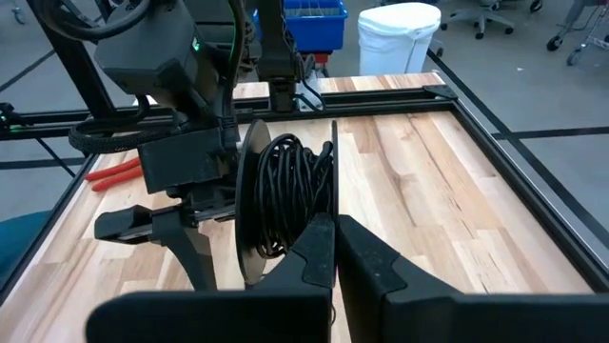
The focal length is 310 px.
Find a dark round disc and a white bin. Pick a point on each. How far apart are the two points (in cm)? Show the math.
Dark round disc: at (257, 141), depth: about 13.1 cm
White bin: at (396, 27), depth: about 155.3 cm
Gap across the image: about 87.0 cm
Depth gap = 155.3 - 13.1 = 142.2 cm
Total distance = sqrt(gap across the image^2 + depth gap^2) = sqrt(87.0^2 + 142.2^2) = 166.7 cm
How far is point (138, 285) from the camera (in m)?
0.389
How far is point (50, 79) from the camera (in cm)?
251.9
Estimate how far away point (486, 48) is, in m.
2.858
